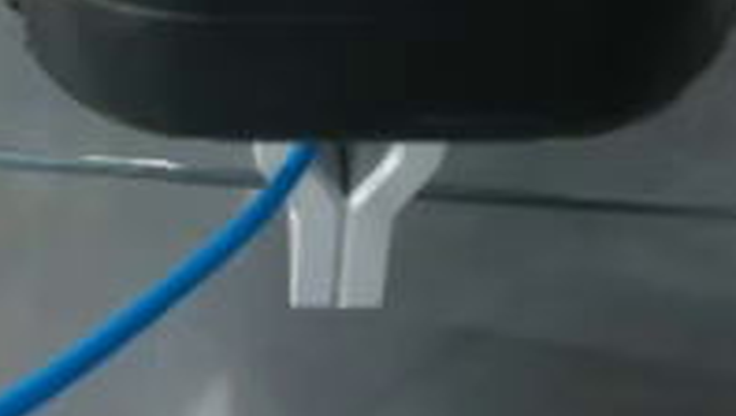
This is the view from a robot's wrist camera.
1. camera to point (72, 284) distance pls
0.162 metres.
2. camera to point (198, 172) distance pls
0.188 metres.
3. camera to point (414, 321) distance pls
0.179 metres.
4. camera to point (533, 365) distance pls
0.180 metres.
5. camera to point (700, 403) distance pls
0.186 metres.
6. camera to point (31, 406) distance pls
0.140 metres.
